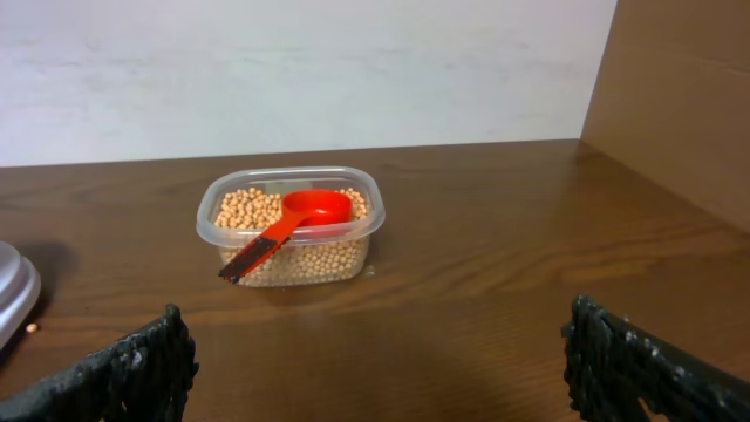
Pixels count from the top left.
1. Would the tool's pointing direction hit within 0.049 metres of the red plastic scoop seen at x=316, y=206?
No.
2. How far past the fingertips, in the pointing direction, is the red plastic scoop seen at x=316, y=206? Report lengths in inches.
Roughly 10.1 inches.
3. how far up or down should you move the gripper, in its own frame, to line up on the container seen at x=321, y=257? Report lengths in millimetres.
100 millimetres down.
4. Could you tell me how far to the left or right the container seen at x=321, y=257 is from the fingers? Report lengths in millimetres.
43 millimetres left.
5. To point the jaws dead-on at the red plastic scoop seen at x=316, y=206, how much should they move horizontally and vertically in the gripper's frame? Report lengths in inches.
2.1 inches left and 3.0 inches down.
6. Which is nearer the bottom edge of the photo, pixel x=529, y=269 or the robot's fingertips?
The robot's fingertips.
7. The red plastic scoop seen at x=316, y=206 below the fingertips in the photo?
No.
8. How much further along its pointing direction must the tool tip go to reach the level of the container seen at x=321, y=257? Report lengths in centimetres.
Roughly 20.5 centimetres.
